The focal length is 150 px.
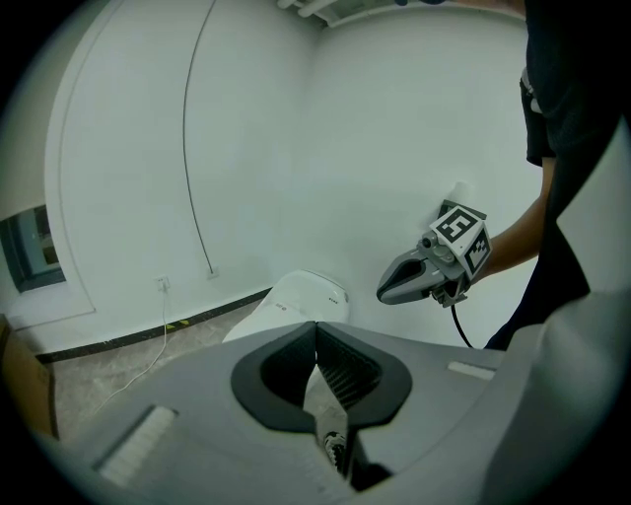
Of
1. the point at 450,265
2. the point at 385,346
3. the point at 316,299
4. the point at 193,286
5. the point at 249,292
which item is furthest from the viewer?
the point at 249,292

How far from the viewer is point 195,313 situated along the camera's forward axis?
0.888 meters

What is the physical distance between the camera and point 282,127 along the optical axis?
0.901 m

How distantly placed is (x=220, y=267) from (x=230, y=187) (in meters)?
0.563

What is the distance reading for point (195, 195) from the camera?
0.691 meters

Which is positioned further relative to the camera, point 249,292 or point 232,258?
point 249,292

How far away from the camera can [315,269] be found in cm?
107.7

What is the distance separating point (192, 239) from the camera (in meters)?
0.761

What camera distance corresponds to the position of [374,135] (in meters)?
0.630

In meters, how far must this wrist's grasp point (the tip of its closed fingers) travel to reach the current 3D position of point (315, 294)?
0.631

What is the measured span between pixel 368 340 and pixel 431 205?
73.6 cm

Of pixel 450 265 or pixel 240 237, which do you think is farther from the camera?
pixel 240 237

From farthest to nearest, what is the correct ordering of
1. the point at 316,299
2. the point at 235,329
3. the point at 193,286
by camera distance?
the point at 193,286 > the point at 316,299 > the point at 235,329

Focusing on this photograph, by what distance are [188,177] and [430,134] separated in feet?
4.053

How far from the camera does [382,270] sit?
0.767m

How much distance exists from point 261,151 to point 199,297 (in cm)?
113.3

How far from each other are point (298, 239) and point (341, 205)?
0.437m

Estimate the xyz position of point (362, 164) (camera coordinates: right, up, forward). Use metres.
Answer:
(0.247, 0.468, 0.712)

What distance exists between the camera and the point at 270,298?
75.4 centimetres

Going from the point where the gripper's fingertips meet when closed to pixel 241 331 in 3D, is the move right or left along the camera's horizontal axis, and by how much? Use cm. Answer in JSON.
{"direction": "left", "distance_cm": 32.8}

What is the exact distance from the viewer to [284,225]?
3.916 ft

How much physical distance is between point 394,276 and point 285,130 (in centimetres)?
123.9

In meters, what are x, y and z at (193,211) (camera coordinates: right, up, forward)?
(-0.716, 0.233, 0.711)

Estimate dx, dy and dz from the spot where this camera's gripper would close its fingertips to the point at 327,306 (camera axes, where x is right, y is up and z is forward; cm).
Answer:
(4.7, -20.8, 57.2)

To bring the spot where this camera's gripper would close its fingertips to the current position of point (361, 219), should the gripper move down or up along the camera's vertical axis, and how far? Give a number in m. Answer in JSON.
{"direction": "up", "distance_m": 0.229}

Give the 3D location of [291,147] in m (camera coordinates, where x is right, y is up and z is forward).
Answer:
(-0.189, 0.793, 0.991)

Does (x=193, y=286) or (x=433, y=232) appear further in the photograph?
(x=193, y=286)
